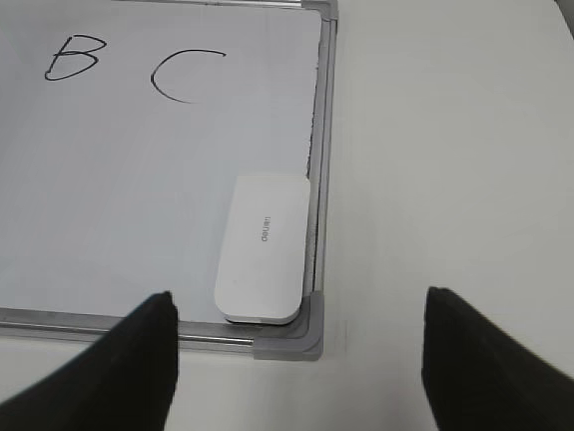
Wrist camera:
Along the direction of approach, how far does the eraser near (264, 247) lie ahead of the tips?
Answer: 23.7 cm more.
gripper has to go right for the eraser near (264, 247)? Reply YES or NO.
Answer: NO
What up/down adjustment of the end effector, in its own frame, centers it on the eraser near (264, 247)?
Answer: Shift 10.1 cm down.
